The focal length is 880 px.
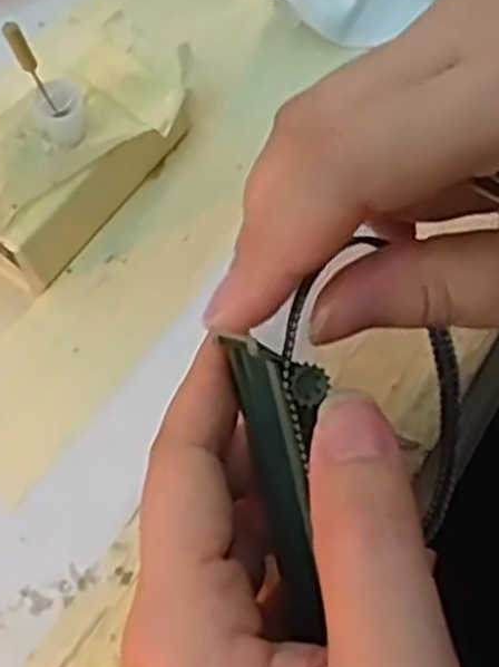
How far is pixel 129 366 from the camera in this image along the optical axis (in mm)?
273

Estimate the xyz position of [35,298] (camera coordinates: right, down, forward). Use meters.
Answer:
(-0.067, -0.012, 0.277)

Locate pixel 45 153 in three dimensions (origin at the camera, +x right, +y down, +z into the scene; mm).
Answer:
(-61, -54, 256)

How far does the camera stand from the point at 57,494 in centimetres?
26.0

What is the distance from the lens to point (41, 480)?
0.854 feet

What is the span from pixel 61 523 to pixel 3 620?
2.7 centimetres

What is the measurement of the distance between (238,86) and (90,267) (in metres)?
0.08

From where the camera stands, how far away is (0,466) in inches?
10.27

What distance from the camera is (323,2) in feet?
0.98

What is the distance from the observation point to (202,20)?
30.9 cm

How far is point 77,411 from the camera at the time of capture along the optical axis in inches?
10.53

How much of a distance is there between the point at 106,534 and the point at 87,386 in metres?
0.04

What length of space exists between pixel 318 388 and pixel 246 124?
0.14 m

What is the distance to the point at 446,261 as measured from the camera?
18.3cm

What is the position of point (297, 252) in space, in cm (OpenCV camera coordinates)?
(0.9, -1.6, 16.7)

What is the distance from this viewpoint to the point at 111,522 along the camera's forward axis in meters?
0.26
